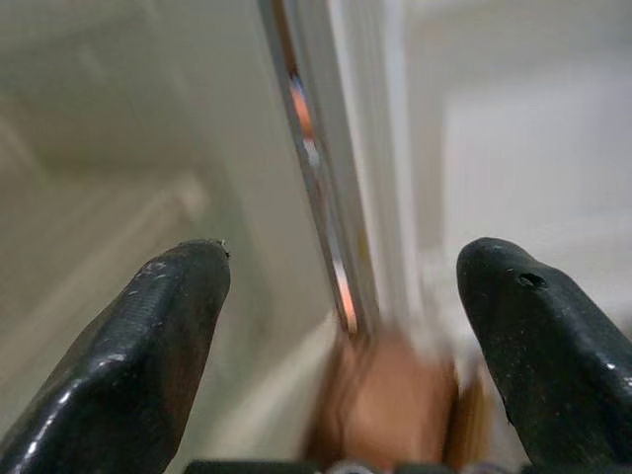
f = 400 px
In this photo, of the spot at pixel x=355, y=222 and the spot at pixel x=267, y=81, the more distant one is the spot at pixel x=355, y=222.
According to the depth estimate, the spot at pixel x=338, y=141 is 339 mm from the camera.
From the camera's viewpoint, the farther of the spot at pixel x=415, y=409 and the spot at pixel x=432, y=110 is the spot at pixel x=415, y=409.
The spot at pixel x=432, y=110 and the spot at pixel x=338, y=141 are 83 mm apart.
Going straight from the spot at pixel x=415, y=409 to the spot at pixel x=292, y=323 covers 179 mm.
